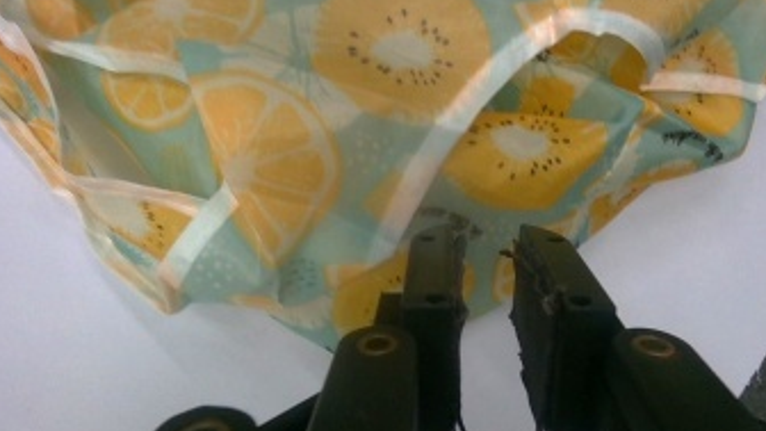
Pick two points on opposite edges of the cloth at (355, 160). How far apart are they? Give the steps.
Real size ≈ 23.8 cm
Edge pixels: (33, 160), (728, 160)
Size in pixels = 728 - 33 = 695 px
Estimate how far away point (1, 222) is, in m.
0.16
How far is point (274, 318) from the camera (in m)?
0.16
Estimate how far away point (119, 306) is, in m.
0.17
